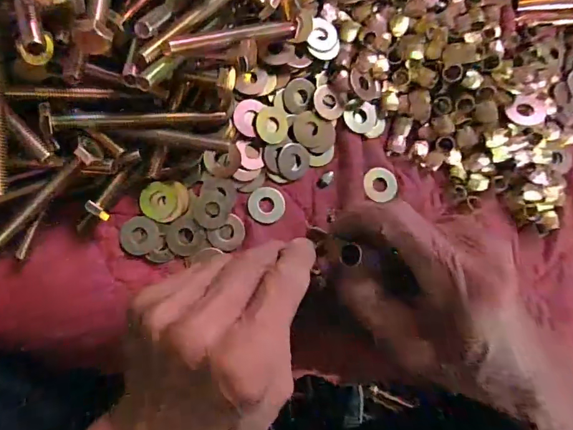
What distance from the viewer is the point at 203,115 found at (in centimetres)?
23.6

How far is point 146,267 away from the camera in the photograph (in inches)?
9.98

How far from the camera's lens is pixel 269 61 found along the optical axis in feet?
0.87

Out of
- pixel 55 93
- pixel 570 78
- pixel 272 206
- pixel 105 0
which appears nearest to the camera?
pixel 105 0

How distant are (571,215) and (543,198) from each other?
0.04m

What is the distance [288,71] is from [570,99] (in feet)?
0.74

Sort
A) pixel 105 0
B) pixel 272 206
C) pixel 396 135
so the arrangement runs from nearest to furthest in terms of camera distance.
pixel 105 0, pixel 272 206, pixel 396 135

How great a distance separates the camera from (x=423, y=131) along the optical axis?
309 millimetres

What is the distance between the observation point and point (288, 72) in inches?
10.77

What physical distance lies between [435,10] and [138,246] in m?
0.27

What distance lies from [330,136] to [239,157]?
70 mm

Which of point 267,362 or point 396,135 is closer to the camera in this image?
point 267,362

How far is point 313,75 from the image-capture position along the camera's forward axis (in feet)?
0.95

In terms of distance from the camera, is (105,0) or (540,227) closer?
(105,0)

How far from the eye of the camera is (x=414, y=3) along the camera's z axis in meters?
0.30

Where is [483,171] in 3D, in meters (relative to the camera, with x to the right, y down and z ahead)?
(0.135, -0.032, 0.315)

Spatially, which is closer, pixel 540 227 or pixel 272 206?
pixel 272 206

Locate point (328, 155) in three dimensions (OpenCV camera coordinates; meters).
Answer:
(0.027, -0.042, 0.292)

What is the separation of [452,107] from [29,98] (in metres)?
0.27

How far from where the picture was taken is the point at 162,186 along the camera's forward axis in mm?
256

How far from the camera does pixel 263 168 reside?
276 millimetres

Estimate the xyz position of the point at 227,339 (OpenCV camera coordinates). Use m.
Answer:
(-0.026, 0.051, 0.169)

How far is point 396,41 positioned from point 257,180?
137mm
